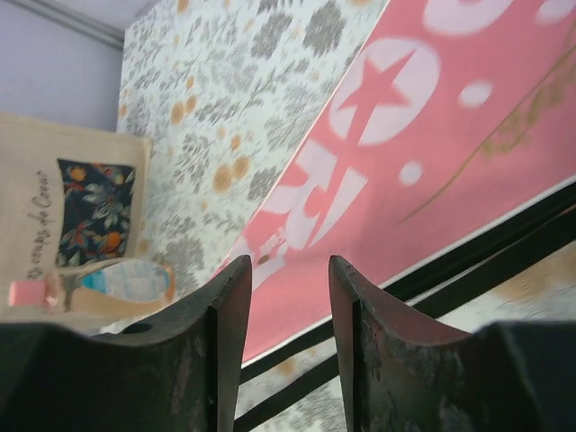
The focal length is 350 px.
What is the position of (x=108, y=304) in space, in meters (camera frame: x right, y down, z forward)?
(-0.250, 0.116, 0.478)

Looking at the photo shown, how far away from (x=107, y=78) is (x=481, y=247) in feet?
2.787

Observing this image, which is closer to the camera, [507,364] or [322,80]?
[507,364]

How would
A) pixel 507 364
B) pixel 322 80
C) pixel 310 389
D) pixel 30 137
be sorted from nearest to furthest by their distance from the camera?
pixel 507 364
pixel 310 389
pixel 322 80
pixel 30 137

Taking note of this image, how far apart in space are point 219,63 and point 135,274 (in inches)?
13.25

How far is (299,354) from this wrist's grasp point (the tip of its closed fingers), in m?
0.266

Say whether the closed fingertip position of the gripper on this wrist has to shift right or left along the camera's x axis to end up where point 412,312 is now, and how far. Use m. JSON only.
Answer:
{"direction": "right", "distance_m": 0.031}

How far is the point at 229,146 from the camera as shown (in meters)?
0.492

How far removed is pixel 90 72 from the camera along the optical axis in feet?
2.513

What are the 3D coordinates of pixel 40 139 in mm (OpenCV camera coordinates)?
(-368, -117, 511)

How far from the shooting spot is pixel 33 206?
474 millimetres

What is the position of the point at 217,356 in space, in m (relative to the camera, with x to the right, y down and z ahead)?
(-0.017, 0.032, 0.083)

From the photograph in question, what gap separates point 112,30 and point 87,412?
942 millimetres

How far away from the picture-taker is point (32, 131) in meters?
0.505

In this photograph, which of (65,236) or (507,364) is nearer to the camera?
(507,364)

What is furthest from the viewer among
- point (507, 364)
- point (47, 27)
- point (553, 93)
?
point (47, 27)

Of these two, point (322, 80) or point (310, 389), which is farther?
point (322, 80)

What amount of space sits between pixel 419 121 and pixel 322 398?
0.282 meters

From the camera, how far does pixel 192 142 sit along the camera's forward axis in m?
0.554

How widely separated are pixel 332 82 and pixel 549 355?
38.7 cm

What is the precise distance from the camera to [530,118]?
22.9cm

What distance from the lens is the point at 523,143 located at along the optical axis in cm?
23.0

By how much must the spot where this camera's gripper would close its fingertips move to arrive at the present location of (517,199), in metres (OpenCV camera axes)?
(0.151, -0.033, 0.080)

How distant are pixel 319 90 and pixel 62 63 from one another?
63.0 centimetres

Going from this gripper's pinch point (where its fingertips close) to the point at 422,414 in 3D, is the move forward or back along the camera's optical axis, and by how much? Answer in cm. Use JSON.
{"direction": "back", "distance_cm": 9.9}

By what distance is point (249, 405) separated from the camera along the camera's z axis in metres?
0.424

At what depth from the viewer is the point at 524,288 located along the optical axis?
0.254 metres
